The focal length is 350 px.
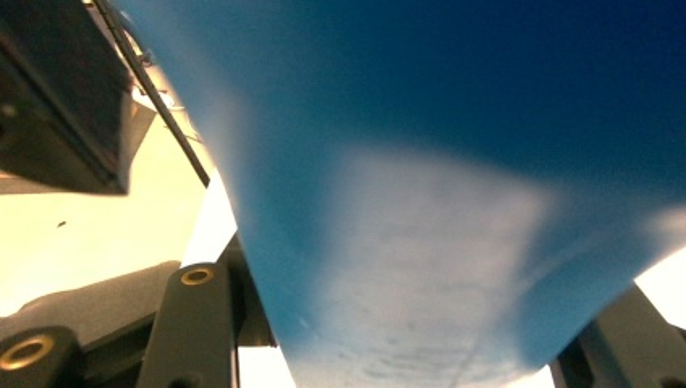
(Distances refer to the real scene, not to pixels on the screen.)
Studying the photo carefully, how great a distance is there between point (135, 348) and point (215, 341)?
19mm

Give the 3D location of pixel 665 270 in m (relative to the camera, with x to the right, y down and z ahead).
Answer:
(0.278, 0.067, 0.301)

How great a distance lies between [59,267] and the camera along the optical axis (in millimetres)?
1153

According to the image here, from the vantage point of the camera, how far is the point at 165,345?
60mm

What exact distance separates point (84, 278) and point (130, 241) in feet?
0.550

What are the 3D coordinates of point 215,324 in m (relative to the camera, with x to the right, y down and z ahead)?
(-0.024, 0.024, 0.066)

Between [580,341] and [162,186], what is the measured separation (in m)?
1.514

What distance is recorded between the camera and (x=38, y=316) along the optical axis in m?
0.378

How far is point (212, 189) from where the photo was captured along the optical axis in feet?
1.252

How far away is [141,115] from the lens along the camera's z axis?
66.94 inches

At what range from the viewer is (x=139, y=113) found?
1.714 meters

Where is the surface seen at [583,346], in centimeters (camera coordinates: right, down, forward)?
(4.4, 2.8, 6.4)

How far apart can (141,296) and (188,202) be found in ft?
3.249

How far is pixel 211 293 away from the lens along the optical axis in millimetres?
73

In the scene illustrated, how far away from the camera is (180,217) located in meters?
1.273

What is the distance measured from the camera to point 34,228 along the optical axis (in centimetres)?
127.1
